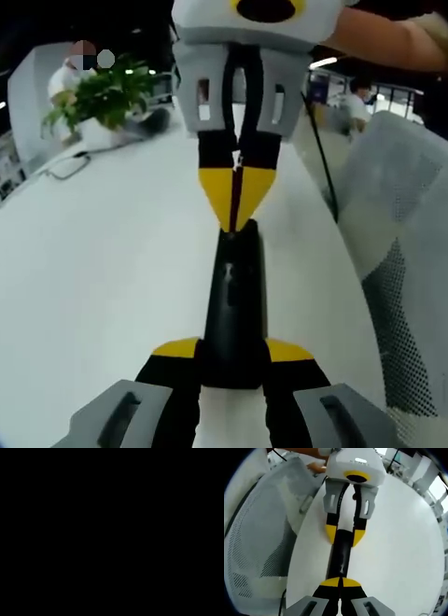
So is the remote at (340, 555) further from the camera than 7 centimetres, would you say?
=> yes
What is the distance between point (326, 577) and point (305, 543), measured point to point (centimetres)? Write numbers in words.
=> ten centimetres
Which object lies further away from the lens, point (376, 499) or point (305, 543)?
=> point (376, 499)
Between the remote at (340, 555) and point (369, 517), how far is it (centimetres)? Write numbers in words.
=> ten centimetres
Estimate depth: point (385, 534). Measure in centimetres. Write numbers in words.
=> twenty-one centimetres
